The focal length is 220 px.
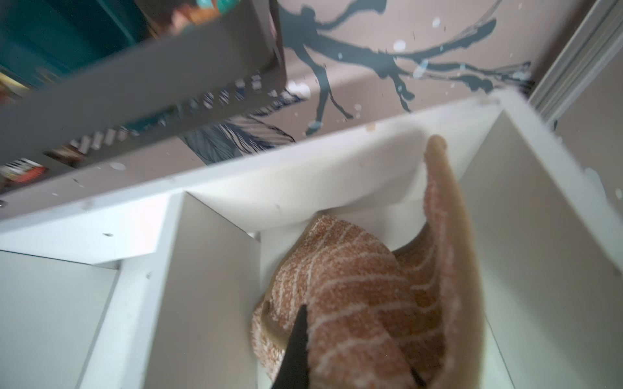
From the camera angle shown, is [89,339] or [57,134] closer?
[57,134]

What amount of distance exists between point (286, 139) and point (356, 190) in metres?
0.333

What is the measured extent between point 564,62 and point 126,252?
24.77 inches

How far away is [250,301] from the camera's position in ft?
0.572

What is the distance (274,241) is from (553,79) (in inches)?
20.09

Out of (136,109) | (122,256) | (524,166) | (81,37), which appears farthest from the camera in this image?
(122,256)

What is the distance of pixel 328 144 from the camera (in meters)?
0.122

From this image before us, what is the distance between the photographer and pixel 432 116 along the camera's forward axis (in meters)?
0.114

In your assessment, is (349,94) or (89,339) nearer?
(89,339)

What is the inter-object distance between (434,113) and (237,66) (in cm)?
11.9

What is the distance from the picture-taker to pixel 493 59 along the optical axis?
369 mm

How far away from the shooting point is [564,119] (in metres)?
0.383

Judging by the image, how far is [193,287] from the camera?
12.4 cm

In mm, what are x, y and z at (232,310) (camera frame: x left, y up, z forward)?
(55, -77, 153)

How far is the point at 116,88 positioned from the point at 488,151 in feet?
0.763

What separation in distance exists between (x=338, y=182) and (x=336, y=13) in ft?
0.843

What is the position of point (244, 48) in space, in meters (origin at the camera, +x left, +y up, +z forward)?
(0.040, 0.082, 0.132)

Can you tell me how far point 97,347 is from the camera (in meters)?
0.214

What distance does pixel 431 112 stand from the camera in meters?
0.115

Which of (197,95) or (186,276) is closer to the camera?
(186,276)

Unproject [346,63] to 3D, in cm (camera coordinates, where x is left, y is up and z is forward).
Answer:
(-5.6, 19.1, 34.5)

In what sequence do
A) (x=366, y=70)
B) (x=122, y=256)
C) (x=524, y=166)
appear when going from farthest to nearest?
(x=366, y=70) → (x=122, y=256) → (x=524, y=166)

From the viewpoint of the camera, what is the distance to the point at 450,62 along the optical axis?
36.5 cm
